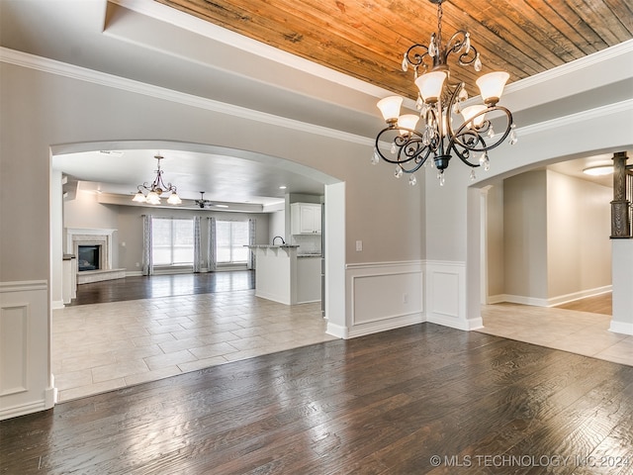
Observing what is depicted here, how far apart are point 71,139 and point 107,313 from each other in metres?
4.20

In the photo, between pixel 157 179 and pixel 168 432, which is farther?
pixel 157 179

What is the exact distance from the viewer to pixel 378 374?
3.04 metres

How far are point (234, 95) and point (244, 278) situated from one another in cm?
864

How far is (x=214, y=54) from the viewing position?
8.21 ft

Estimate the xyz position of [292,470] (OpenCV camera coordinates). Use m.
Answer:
(-0.13, 1.27, 1.76)

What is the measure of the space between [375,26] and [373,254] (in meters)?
2.73

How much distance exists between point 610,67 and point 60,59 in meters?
4.44

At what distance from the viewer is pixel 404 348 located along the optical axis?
12.4 ft

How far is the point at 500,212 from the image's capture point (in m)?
6.78

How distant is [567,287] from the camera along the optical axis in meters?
6.61

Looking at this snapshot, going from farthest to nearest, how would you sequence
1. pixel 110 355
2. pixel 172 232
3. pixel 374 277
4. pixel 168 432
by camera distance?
pixel 172 232 → pixel 374 277 → pixel 110 355 → pixel 168 432

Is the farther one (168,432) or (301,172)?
(301,172)

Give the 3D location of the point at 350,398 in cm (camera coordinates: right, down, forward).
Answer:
(27, 128, 257)

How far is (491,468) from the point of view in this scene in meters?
1.78

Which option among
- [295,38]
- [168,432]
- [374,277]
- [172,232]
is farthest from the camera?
[172,232]

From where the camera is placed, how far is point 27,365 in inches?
91.7

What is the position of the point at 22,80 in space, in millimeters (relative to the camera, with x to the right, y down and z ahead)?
(-2113, -1126, 2316)

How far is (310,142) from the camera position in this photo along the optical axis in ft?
12.5

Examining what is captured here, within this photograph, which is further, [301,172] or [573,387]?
[301,172]

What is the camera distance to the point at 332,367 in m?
3.21

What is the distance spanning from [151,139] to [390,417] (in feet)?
9.65

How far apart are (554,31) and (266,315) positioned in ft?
16.6
